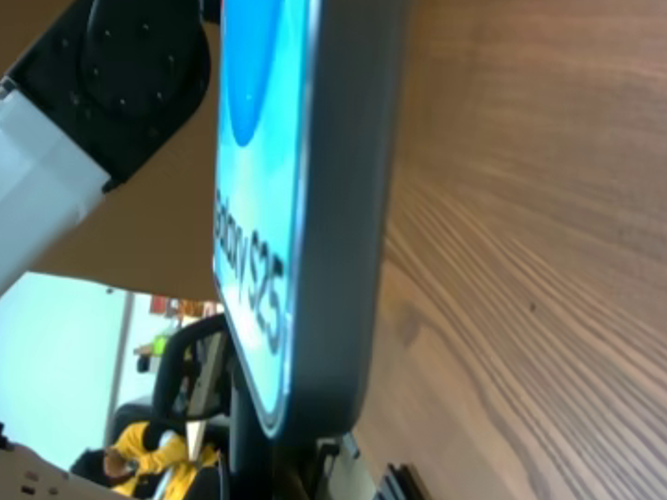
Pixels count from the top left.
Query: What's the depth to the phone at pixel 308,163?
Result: 4.5cm
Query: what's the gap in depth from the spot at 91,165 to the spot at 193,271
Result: 58.3cm
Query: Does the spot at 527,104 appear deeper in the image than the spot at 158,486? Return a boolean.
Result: False
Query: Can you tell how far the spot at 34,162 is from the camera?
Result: 23.0cm
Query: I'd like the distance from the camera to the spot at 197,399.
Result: 197.5cm
